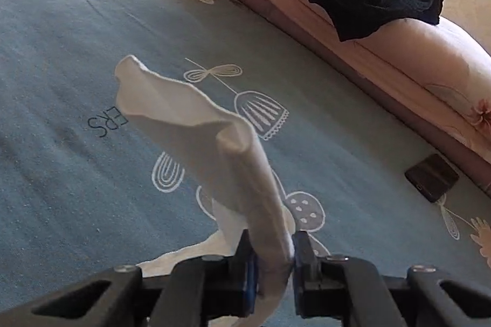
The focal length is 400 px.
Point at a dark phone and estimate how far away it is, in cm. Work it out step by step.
Position in the image: (431, 176)
Edges: (420, 162), (446, 192)
Apparent size = √((446 - 420)² + (192 - 162)²) = 40 px
Actual size ≈ 7.5 cm
Depth = focal length · actual size / apparent size = 400 · 7.5 / 40 = 75.0 cm
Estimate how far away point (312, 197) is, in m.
0.510
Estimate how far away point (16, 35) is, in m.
0.443
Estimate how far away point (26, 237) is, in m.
0.285
